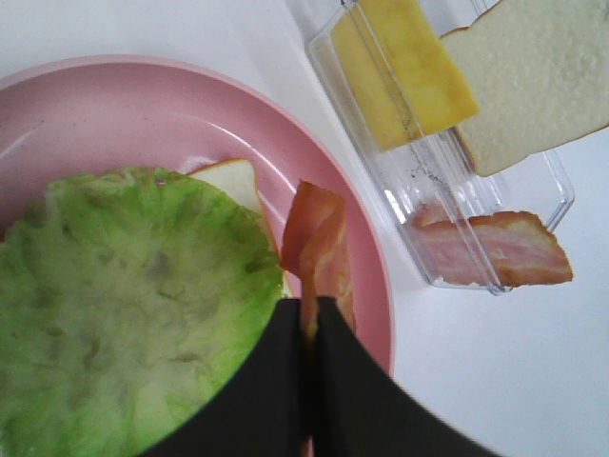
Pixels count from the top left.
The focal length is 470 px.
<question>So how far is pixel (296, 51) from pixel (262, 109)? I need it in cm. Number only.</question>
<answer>8.3</answer>
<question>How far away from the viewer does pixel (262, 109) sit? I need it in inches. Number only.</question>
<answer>8.5</answer>
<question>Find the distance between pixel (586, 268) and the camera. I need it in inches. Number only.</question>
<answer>17.5</answer>
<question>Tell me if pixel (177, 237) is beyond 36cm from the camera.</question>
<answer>no</answer>
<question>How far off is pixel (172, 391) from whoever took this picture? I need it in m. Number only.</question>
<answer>0.170</answer>
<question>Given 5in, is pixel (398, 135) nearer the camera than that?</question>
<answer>no</answer>
